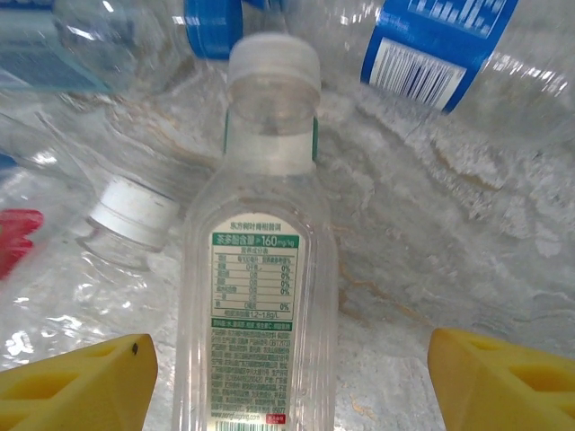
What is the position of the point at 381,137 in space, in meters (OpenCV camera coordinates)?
(0.046, -0.039, 0.176)

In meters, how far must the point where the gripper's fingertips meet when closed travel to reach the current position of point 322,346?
0.027

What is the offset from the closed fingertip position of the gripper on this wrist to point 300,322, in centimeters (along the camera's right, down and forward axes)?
(0.3, 0.0, 2.1)

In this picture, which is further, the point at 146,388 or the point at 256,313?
the point at 256,313

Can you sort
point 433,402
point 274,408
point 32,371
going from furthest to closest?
point 433,402
point 274,408
point 32,371

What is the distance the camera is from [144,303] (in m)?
0.176

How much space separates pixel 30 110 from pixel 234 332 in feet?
0.567

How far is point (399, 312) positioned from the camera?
0.168 metres

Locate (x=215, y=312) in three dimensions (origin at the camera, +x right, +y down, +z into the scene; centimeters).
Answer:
(-2.4, 3.1, 11.4)

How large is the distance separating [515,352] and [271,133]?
0.363 feet

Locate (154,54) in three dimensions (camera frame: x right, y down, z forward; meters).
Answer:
(-0.072, -0.087, 0.187)

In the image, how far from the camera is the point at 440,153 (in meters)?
0.173

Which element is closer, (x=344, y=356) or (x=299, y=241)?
(x=299, y=241)

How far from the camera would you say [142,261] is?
178mm

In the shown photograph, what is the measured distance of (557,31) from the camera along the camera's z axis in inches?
6.84

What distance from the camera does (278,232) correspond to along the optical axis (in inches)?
4.56

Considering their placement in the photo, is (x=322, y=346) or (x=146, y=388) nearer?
(x=146, y=388)

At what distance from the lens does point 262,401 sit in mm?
111

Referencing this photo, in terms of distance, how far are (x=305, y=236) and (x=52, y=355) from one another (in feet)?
0.504

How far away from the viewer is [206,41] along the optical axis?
150mm

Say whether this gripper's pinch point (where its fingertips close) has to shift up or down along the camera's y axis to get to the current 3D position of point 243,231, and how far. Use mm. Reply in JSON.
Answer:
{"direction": "up", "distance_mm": 30}

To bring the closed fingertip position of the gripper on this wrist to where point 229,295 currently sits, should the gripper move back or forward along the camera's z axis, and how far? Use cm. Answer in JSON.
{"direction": "forward", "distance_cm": 2.1}

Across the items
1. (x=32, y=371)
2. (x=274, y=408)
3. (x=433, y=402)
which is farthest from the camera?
(x=433, y=402)

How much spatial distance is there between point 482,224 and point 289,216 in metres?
0.106

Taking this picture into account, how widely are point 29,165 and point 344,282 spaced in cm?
17.7

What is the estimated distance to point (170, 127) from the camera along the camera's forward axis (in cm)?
18.3

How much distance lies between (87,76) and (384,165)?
0.144 meters
